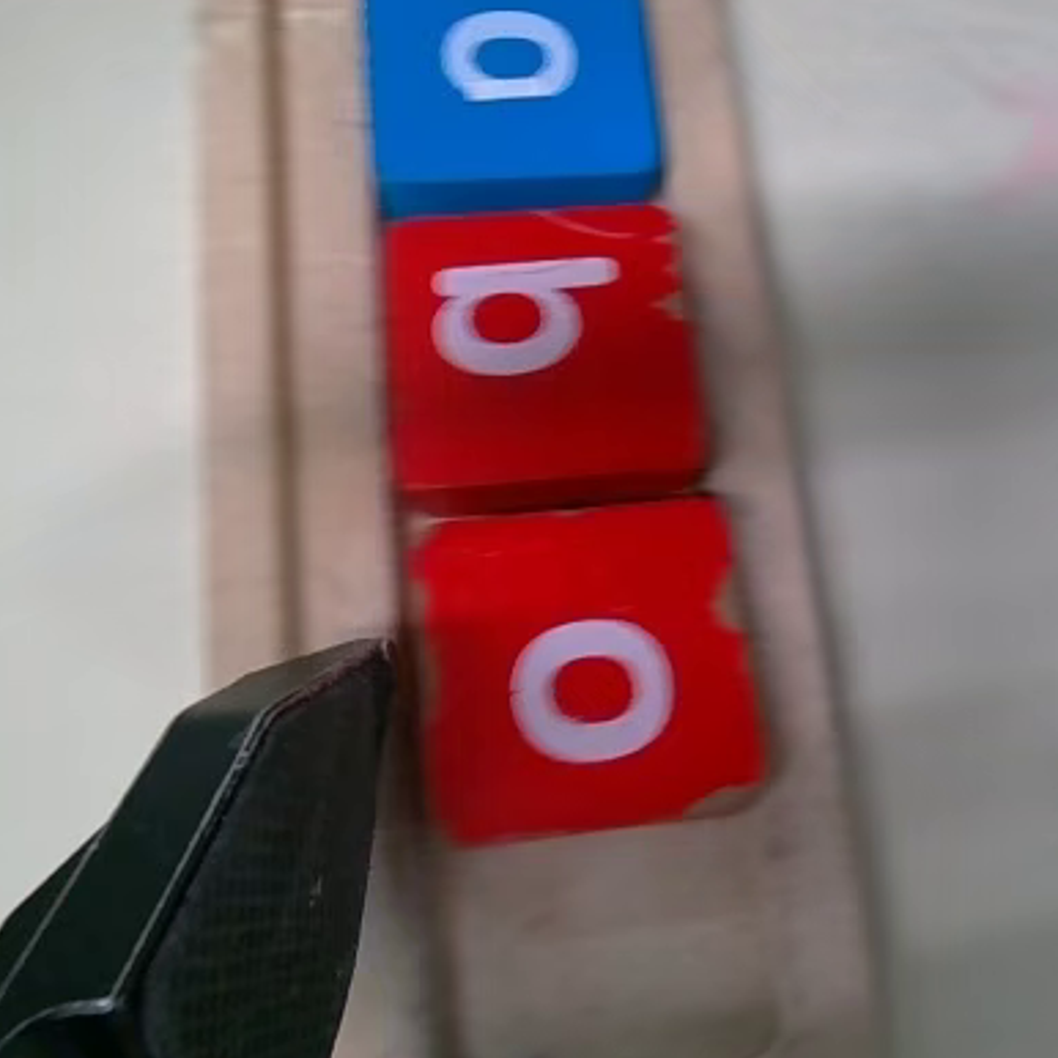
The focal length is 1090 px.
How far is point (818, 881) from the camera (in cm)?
12.2
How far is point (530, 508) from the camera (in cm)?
11.9
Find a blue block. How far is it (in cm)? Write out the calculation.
Pixel: (508, 64)
Endpoints: (371, 84), (650, 68)
Apparent span = sqrt((650 - 371)^2 + (84 - 68)^2) = 279 px
True span ≈ 3.3 cm
Distance = focal length * true span / apparent span = 1090 * 3.3 / 279 = 12.9 cm
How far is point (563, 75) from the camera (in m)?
0.129
